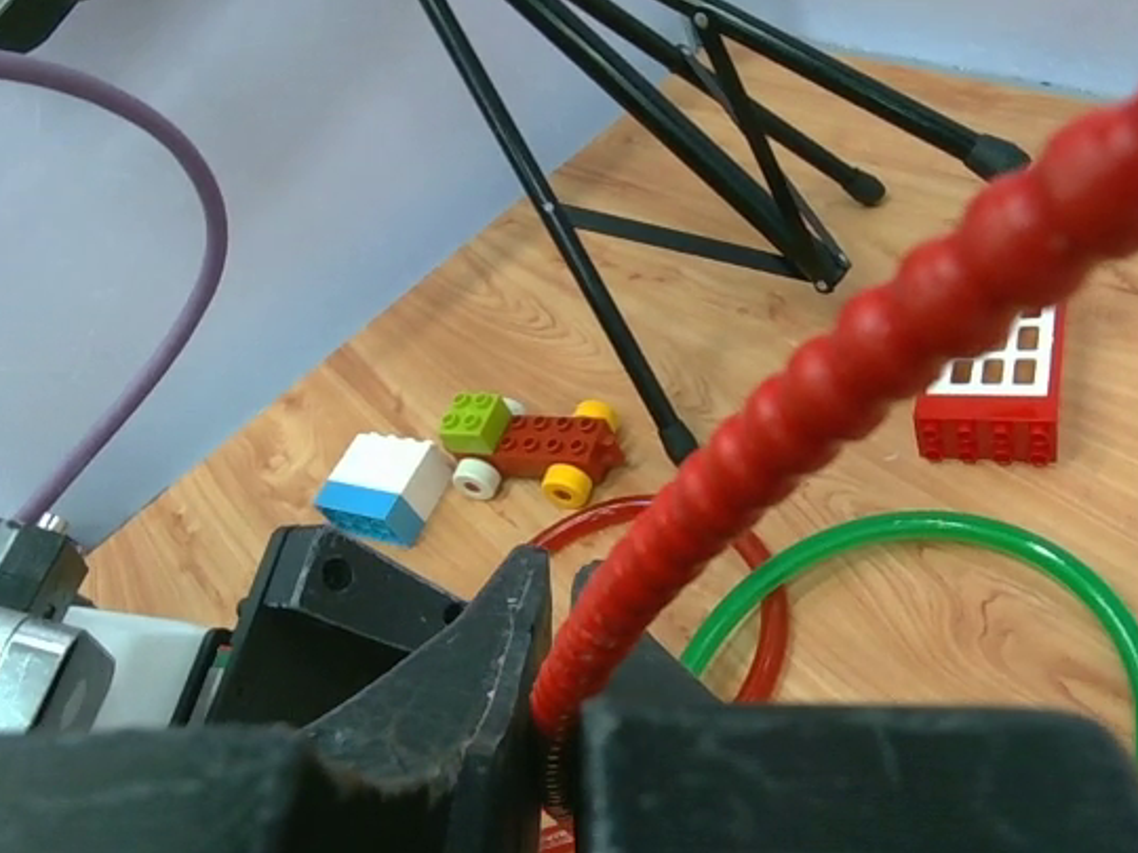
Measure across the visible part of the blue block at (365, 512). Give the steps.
Actual size: about 6.9 cm
Opposite edges: (315, 501), (422, 525)
Size in pixels = sqrt((422 - 315)^2 + (525 - 501)^2) = 110 px
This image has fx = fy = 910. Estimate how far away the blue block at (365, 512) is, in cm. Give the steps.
Depth = focal length * actual size / size in pixels = 910 * 6.9 / 110 = 57.1 cm
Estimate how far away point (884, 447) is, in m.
0.47
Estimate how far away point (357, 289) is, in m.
0.77
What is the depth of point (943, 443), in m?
0.44
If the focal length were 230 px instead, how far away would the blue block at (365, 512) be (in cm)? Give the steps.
Depth = focal length * actual size / size in pixels = 230 * 6.9 / 110 = 14.4 cm
